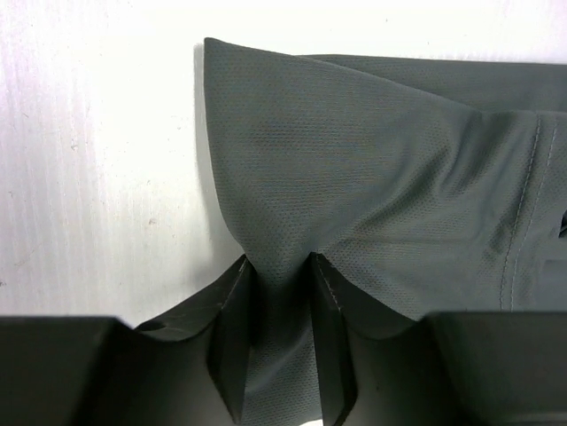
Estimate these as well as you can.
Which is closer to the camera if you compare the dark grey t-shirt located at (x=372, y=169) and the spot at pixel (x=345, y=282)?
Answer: the spot at pixel (x=345, y=282)
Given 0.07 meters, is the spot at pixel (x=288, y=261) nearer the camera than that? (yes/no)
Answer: no
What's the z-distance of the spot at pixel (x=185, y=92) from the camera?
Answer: 0.125 meters
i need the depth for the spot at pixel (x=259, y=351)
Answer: 0.137 meters
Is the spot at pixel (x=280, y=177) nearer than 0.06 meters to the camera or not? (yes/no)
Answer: no
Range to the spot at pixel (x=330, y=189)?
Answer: 0.141 meters
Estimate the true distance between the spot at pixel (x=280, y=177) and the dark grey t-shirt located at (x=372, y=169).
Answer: 0.041 meters
